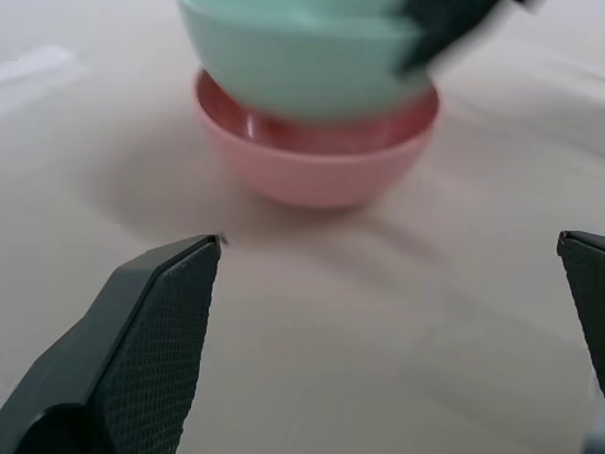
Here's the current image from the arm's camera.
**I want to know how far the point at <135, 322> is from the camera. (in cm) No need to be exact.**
Roughly 7 cm

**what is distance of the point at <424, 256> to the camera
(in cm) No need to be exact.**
Roughly 26 cm

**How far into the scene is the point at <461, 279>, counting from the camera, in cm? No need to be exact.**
Roughly 25 cm

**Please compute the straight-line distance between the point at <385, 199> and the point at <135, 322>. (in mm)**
Roughly 231 mm

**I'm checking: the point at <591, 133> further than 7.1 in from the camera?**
Yes

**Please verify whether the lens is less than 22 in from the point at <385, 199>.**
Yes

